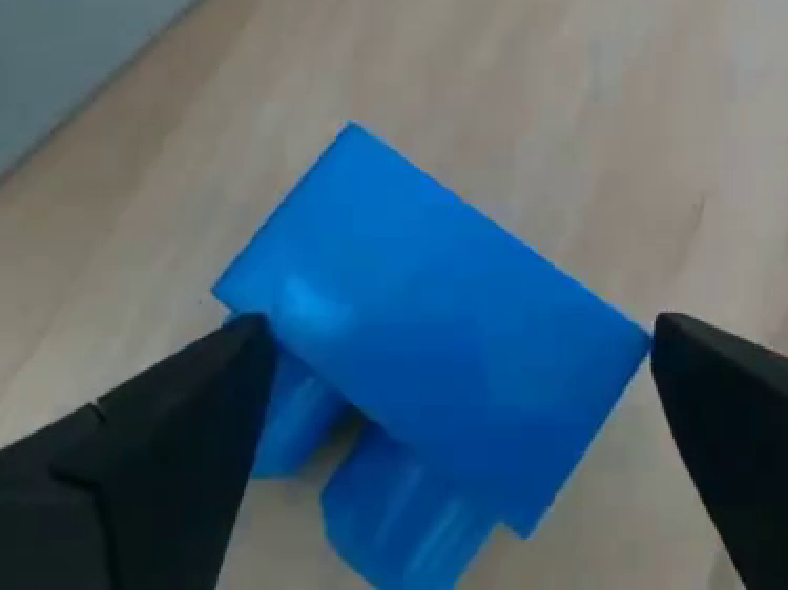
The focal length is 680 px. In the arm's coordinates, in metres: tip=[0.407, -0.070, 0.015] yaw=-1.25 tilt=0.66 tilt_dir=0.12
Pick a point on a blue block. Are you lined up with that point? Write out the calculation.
Blue block: pixel (429, 357)
Where the gripper would land if it went straight down: (455, 338)
Error right in the picture ≈ -0.004 m
Error up in the picture ≈ -0.004 m
Picture right, in the arm's axes = (cos(yaw), sin(yaw)) = (cos(-1.25), sin(-1.25)) = (0.315, -0.949)
Picture up, in the arm's axes = (-sin(yaw), cos(yaw)) = (0.949, 0.315)
Move = error right * picture right + error up * picture up = -0.004 * (0.315, -0.949) + (-0.004) * (0.949, 0.315) = (-0.005, 0.003) m
Goal = tip + move = (0.407, -0.070) + (-0.005, 0.003) = (0.402, -0.067) m
Distance to move = sqrt((-0.005)^2 + 0.003^2) = 0.006 m
Lined up (within 0.02 m)? 0.006 < 0.02, so yes
